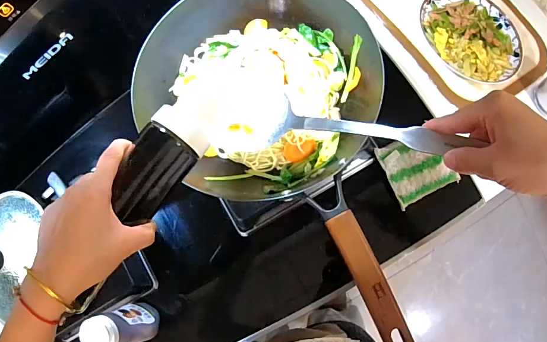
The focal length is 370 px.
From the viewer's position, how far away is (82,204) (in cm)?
26.3

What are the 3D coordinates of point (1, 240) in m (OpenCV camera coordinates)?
(-0.391, 0.084, 0.415)

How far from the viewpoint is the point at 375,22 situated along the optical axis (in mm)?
599

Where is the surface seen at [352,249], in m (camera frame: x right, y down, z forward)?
(0.084, 0.080, 0.372)

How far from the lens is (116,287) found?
540 millimetres

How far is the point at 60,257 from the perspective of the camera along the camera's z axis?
23.9 cm

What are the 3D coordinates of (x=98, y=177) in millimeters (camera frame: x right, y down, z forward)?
(-146, 2, 283)

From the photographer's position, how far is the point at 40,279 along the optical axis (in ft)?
0.747

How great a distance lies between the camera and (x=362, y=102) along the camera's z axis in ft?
1.495

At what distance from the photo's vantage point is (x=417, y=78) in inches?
22.47

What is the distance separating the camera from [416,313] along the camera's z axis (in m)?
1.190

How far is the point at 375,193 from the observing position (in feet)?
2.597

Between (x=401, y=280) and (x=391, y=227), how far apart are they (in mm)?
537
